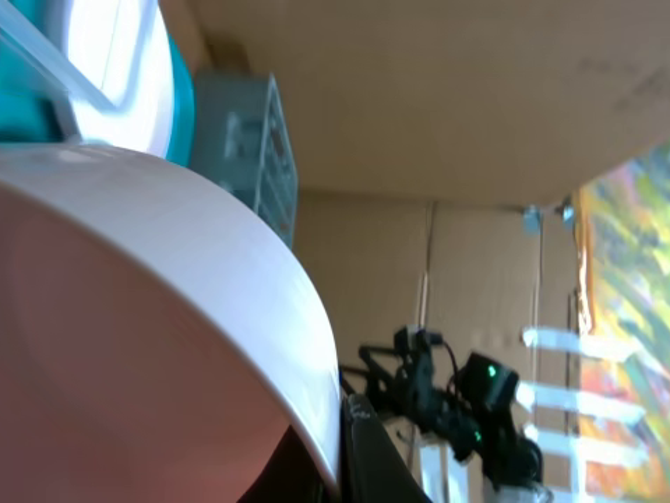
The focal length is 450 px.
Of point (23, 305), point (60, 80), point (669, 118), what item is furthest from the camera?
point (669, 118)

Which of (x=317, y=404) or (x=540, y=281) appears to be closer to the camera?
(x=317, y=404)

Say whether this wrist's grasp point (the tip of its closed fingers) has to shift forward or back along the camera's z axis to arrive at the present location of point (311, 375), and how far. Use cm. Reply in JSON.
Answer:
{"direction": "back", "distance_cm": 1.8}

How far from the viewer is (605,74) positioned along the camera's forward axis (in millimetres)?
621

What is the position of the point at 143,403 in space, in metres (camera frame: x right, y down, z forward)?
(-0.057, 0.045, 0.134)

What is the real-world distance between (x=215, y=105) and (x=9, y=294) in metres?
0.53

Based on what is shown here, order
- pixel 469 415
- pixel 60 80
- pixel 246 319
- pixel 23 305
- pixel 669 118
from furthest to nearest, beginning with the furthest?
pixel 669 118 → pixel 469 415 → pixel 60 80 → pixel 23 305 → pixel 246 319

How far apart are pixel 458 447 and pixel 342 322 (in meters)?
0.63

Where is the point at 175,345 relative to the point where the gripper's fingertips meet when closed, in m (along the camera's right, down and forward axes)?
(-0.044, -0.008, 0.029)

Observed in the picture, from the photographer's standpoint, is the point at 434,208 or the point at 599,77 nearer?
the point at 599,77

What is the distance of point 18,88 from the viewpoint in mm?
277

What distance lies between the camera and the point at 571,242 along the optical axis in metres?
1.17

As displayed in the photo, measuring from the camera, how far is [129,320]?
0.405 ft

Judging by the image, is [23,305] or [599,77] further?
[599,77]

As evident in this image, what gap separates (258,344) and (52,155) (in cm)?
4.9

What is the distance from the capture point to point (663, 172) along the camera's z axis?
1.17 m

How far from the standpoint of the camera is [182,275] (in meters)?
0.07

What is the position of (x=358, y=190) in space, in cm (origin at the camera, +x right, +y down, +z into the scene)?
(6.0, -16.0, 119.5)

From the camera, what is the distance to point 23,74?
27.8 centimetres

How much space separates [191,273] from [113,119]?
1.224ft

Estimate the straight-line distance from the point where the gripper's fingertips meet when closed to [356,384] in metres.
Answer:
0.54

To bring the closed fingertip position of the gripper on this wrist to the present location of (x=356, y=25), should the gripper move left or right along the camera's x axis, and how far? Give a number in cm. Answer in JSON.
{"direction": "right", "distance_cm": 2.8}

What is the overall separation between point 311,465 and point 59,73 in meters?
0.33

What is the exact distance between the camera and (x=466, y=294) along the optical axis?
3.849 feet

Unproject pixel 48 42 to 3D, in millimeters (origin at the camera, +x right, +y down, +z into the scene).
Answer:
(-183, -133, 289)

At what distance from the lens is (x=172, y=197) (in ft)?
0.27

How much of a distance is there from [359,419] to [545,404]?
1224mm
